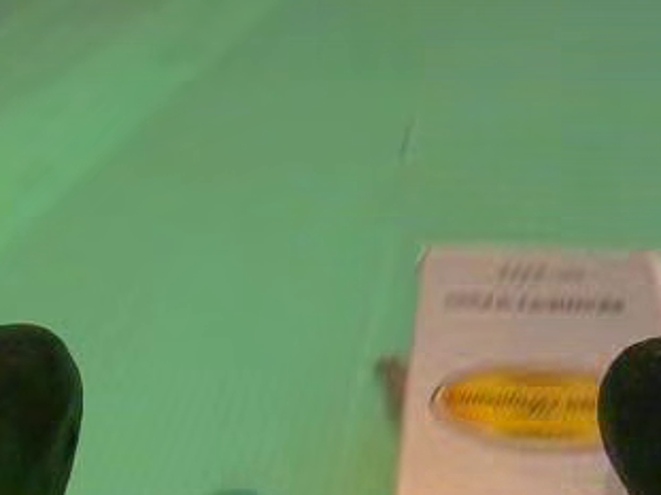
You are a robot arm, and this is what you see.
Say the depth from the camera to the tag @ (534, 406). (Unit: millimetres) Somewhere near 153mm.
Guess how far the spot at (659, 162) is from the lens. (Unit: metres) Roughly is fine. Around 0.22m.
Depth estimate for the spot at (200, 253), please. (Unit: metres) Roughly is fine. I'd estimate 0.22m.
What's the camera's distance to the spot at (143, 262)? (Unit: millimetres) Depth: 218mm.
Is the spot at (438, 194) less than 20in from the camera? yes
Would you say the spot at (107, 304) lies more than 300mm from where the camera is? no
